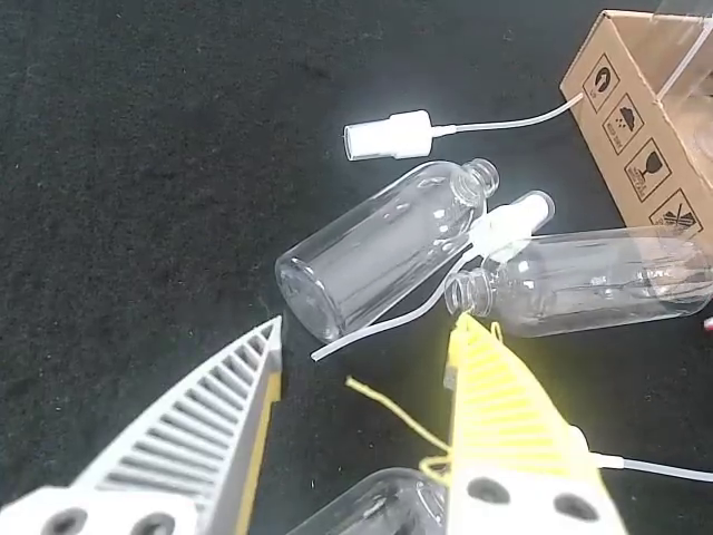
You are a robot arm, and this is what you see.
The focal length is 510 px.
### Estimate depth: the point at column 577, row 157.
approx. 289 millimeters

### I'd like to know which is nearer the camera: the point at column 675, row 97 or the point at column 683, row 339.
the point at column 683, row 339

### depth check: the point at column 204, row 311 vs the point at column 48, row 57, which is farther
the point at column 48, row 57

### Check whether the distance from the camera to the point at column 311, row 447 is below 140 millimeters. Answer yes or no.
no

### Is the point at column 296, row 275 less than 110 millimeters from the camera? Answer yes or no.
no

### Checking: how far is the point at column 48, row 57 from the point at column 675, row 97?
approx. 363 millimeters

